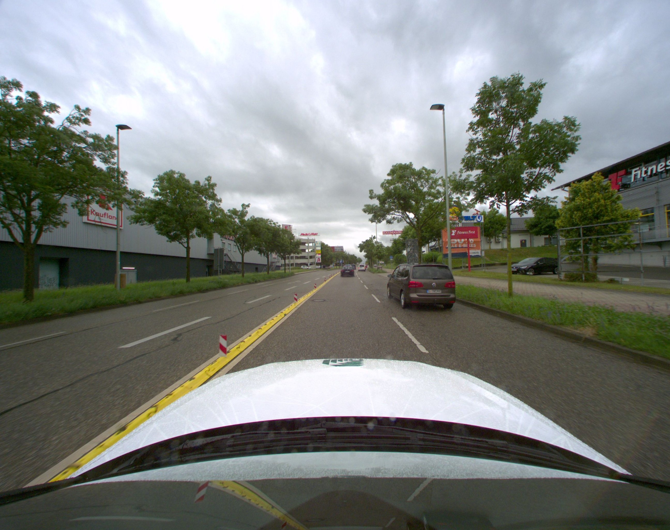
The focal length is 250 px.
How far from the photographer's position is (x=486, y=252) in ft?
140

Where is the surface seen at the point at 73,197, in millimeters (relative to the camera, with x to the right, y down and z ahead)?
(-12501, -3054, 11746)

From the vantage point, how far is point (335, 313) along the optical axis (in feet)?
26.5

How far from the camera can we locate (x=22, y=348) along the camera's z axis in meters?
5.48

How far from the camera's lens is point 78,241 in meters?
23.6

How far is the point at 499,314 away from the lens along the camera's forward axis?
24.8ft

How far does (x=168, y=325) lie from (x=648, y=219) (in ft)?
137

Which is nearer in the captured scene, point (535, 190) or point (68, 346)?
point (68, 346)

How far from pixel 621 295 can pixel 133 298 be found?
21.1 m

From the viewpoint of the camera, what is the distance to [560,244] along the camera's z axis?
578 inches

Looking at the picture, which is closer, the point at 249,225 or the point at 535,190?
the point at 535,190

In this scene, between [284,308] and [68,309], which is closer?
[284,308]

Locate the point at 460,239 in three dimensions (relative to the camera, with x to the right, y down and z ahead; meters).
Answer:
(15.29, -2.98, 31.79)

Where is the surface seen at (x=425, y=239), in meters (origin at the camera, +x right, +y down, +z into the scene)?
(19.68, -5.39, 57.55)

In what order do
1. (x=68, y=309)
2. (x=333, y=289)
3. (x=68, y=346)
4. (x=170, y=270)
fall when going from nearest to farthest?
(x=68, y=346) → (x=68, y=309) → (x=333, y=289) → (x=170, y=270)

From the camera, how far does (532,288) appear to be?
12.3m

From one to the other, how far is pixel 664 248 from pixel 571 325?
28.5 meters

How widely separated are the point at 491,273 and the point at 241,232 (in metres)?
25.4

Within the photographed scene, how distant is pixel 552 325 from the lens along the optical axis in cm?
578

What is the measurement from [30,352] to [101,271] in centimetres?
2767

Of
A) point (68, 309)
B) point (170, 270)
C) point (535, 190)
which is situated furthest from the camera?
point (170, 270)

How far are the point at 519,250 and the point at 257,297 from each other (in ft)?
148

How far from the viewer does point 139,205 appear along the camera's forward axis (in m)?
13.3
